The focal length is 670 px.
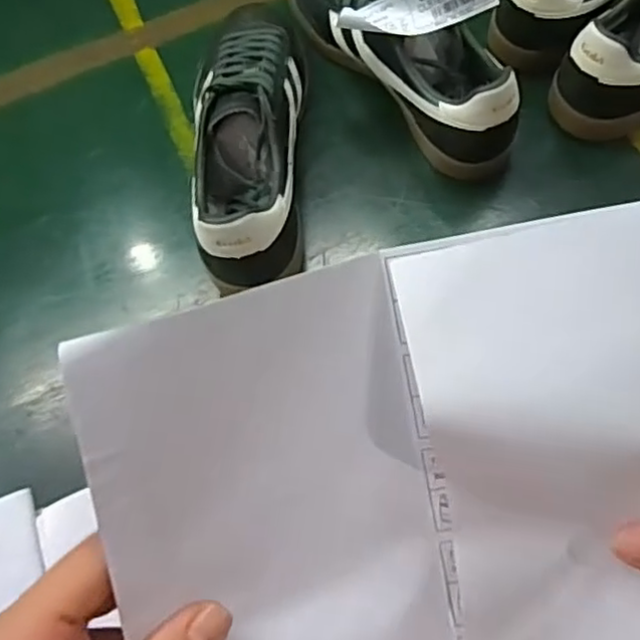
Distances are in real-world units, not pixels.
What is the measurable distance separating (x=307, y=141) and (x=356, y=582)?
0.373 metres

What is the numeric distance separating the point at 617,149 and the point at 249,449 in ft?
1.428

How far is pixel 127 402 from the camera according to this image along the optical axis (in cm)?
21.9

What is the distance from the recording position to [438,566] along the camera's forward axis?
29.3 centimetres

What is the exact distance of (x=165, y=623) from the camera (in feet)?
0.831

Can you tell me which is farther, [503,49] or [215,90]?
[503,49]

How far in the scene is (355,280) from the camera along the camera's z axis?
26.0 cm

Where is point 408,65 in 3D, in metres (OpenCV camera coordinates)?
(0.068, -0.196, 0.483)

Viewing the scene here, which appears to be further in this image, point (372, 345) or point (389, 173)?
point (389, 173)

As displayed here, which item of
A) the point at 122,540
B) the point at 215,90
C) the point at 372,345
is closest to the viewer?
the point at 122,540

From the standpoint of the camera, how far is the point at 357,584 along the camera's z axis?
0.286 m

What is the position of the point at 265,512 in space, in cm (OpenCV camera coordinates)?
(-1.9, 6.8, 26.5)

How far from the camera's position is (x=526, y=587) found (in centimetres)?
29.5

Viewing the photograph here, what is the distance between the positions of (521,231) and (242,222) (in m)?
0.219

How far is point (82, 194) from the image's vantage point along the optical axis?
0.563 metres

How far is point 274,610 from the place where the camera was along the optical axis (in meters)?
0.272

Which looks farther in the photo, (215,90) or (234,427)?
(215,90)

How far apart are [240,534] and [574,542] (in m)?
0.135

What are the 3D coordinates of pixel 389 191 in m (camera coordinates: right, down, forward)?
(0.058, -0.109, 0.541)

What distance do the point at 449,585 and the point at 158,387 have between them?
15.3 centimetres

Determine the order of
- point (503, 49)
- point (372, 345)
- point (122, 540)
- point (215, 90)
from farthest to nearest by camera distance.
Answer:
point (503, 49)
point (215, 90)
point (372, 345)
point (122, 540)

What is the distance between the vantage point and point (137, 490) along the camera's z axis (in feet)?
0.765

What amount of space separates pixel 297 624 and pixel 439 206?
1.132 feet
